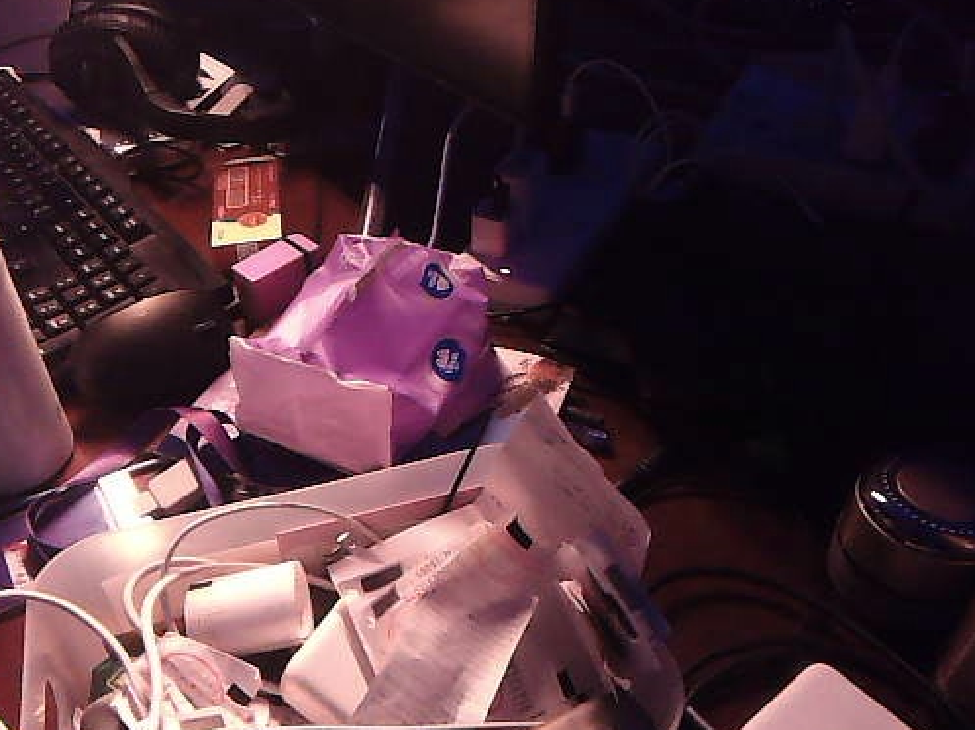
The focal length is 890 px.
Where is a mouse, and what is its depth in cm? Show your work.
Location: (148, 356)
Edges: (73, 382), (230, 330)
Apparent size = √((230 − 73)² + (382 − 330)²) = 165 px
Actual size ≈ 9.6 cm
Depth = focal length × actual size / apparent size = 890 × 9.6 / 165 = 51.8 cm
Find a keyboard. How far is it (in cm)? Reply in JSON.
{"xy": [87, 252], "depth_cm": 60.7}
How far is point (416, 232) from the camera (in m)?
0.657
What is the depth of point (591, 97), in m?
0.771
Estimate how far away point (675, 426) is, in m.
0.507
